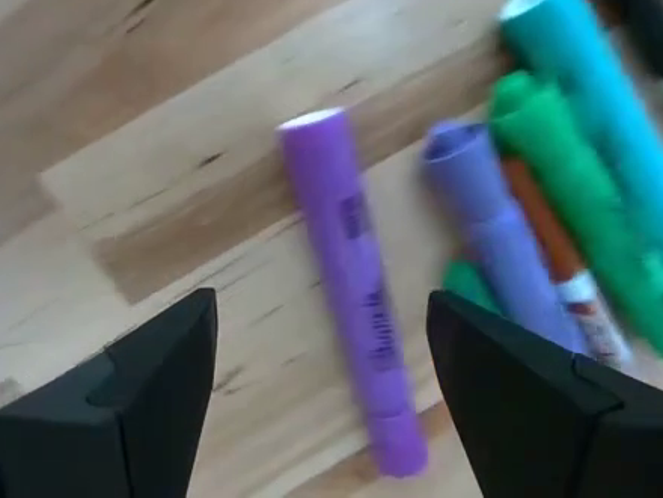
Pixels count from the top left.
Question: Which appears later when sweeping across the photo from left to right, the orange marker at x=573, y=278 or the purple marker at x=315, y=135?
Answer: the orange marker

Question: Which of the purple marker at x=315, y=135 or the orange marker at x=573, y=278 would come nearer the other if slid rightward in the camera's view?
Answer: the purple marker

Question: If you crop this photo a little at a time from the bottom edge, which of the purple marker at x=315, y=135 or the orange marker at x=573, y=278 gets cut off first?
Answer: the orange marker

